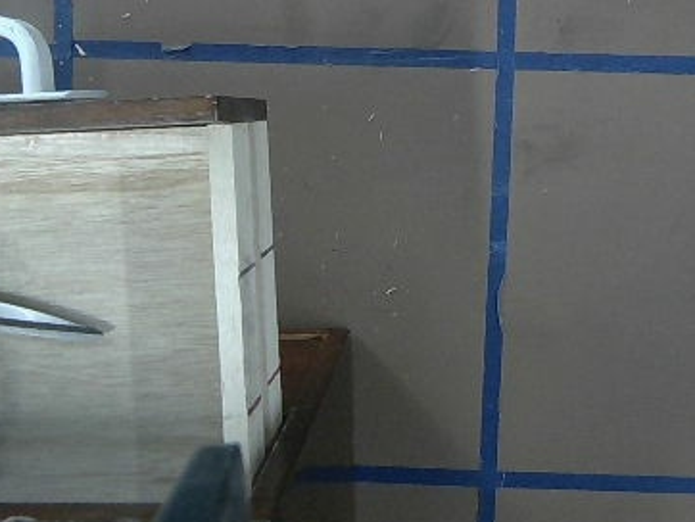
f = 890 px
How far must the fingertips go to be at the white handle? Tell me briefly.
I'd put it at 42.7 cm.
